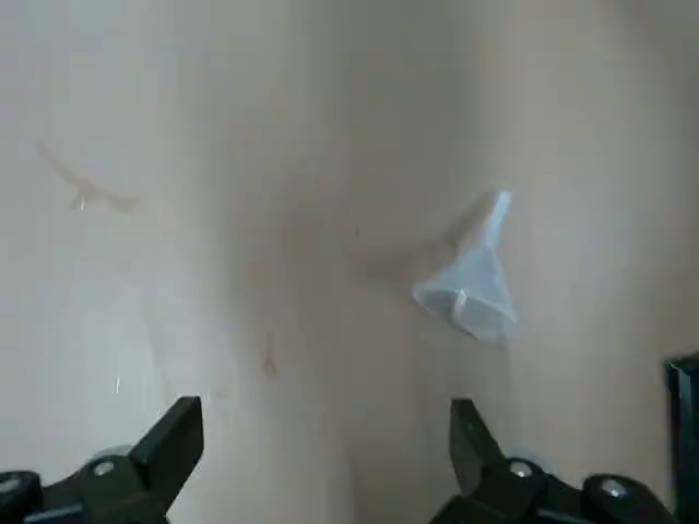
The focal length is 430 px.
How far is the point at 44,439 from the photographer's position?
35.0cm

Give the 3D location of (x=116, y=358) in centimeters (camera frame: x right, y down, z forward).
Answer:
(-19.8, 7.6, 35.5)

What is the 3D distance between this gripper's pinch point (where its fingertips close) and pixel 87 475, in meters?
0.080

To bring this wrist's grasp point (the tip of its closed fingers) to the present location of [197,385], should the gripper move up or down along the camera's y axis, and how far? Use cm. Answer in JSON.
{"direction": "down", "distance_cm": 5.4}

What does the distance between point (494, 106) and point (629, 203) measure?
0.613 ft

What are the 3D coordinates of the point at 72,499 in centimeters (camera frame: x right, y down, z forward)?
(-6.0, 5.0, 9.0)

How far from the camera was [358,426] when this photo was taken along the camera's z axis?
41.4 cm

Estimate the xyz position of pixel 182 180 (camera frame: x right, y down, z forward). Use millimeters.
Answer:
(-139, -72, 348)

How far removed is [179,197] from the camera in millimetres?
349

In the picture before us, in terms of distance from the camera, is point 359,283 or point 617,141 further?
point 617,141

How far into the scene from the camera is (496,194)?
41.3 centimetres

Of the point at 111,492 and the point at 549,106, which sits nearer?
the point at 111,492

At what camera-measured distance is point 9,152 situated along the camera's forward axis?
318mm

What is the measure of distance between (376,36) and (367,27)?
0.034 ft

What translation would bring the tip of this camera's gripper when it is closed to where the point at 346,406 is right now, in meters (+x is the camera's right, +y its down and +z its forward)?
(0.004, 0.083, 0.252)

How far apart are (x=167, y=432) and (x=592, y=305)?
18.01 inches

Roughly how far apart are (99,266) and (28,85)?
0.471ft

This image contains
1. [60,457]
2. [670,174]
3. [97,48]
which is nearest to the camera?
[97,48]

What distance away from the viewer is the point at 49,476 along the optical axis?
36.0cm

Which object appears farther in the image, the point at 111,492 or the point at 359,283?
the point at 359,283

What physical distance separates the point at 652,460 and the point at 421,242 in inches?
15.70

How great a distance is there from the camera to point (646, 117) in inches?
17.21

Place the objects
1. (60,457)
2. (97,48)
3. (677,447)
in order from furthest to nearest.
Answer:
1. (677,447)
2. (60,457)
3. (97,48)

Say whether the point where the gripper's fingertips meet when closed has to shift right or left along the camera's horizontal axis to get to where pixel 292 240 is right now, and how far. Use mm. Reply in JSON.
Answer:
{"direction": "left", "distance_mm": 44}

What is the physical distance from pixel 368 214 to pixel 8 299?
0.301 m

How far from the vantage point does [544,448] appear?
1.527 feet

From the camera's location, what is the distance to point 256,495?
39.8 centimetres
